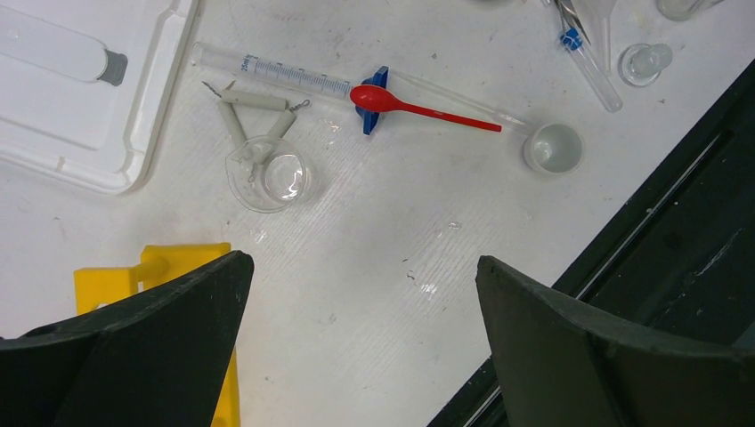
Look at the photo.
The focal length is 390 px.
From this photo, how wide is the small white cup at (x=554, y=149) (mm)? 49mm or so.
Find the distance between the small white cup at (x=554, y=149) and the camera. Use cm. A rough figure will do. That's 35cm.
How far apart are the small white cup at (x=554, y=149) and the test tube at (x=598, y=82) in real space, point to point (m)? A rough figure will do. They're about 0.07m apart.
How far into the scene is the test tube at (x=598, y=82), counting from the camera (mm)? The camera is 347mm from the test tube at (x=598, y=82).
